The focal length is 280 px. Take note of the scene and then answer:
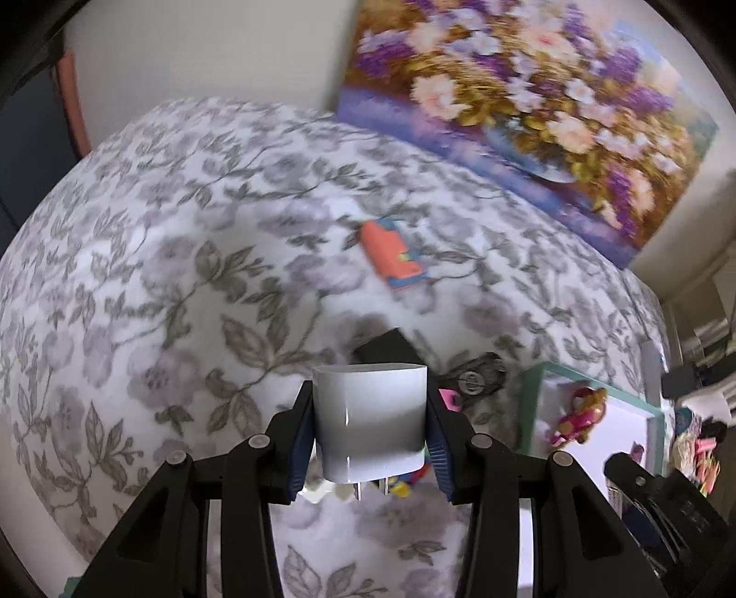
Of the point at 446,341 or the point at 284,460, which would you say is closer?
the point at 284,460

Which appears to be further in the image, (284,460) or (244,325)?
(244,325)

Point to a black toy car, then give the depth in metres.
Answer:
[474, 377], 0.196 metres

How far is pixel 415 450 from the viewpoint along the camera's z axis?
9.5 cm

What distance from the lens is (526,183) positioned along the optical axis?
0.358 m

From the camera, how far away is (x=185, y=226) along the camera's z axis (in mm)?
241

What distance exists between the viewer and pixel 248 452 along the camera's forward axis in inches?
2.66

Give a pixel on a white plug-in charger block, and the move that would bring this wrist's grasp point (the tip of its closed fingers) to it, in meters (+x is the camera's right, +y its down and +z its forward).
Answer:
[368, 421], offset (0.001, 0.001, -0.039)

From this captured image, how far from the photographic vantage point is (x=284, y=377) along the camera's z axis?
0.200m

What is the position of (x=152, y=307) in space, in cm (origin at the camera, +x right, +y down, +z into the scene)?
(-19.2, -0.7, 20.1)

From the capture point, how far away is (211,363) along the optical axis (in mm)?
193

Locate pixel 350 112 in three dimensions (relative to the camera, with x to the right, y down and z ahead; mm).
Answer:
(-26, -331, 372)

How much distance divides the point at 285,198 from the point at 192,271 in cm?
12.9

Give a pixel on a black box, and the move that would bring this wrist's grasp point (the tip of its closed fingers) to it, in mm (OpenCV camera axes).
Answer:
[384,347], offset (12, -13, 62)

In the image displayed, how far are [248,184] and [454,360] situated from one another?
293mm

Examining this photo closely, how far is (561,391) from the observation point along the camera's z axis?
0.230 meters

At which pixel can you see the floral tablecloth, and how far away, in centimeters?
(151,257), 22.1 centimeters

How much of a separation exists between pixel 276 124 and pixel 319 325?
36.4cm

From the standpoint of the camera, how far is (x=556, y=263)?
31.7 cm

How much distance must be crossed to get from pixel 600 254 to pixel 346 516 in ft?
1.791

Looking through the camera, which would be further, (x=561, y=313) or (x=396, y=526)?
(x=561, y=313)
